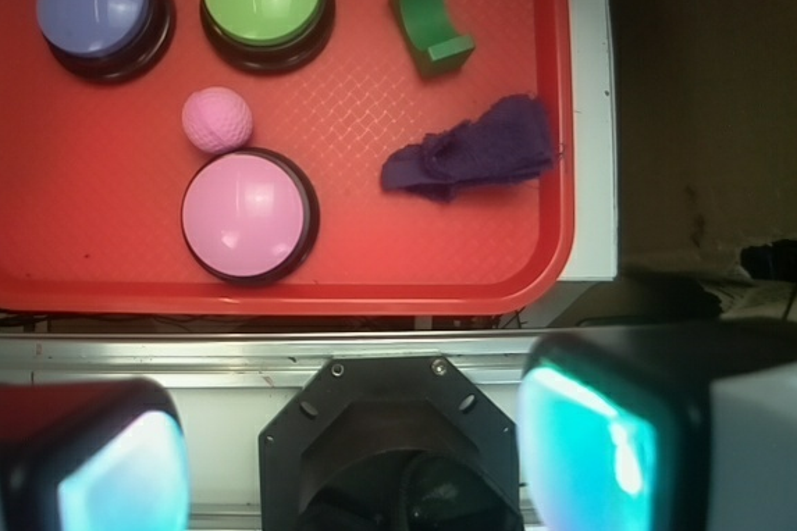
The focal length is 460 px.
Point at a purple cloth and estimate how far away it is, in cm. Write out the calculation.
Location: (502, 149)
Endpoints: (381, 175), (548, 130)
Size in the image = √((548 - 381)² + (175 - 130)²) = 173 px
Actual size ≈ 10.3 cm
Depth = focal length × actual size / size in the image = 460 × 10.3 / 173 = 27.4 cm
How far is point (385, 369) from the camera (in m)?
0.27
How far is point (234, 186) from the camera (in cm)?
26.5
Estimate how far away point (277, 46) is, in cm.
27.8
